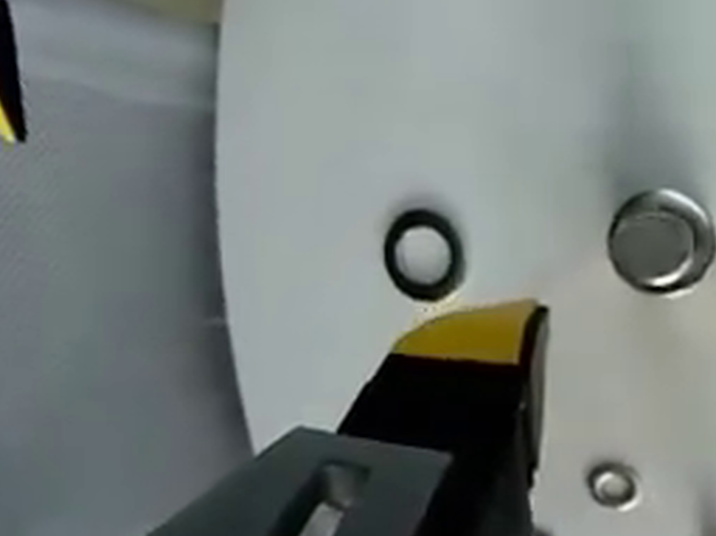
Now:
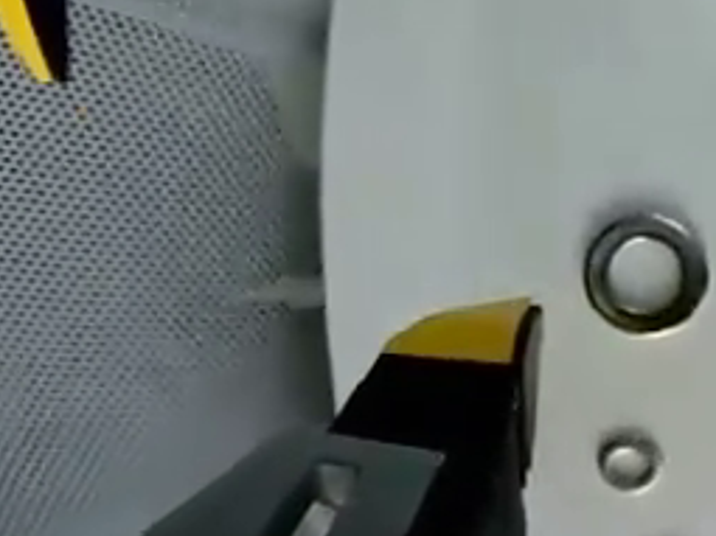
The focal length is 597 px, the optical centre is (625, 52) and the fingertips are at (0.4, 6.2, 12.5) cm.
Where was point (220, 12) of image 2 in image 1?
[130, 77]
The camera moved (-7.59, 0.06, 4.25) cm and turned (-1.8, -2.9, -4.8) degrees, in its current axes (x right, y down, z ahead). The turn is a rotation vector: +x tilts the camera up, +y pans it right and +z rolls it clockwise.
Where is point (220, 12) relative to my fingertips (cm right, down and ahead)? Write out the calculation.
Same point in image 1: (130, 77)
Lens distortion: too large to triangulate
Estimated depth ≈ 18.1 cm
Right of the camera ≈ -14.8 cm
Down from the camera ≈ -1.5 cm
From the fingertips = (right, down, depth) - fingertips = (-14.8, -1.5, 18.1) - (0.4, 6.2, 12.5) = (-15.2, -7.7, 5.6) cm
Between the fingers? no
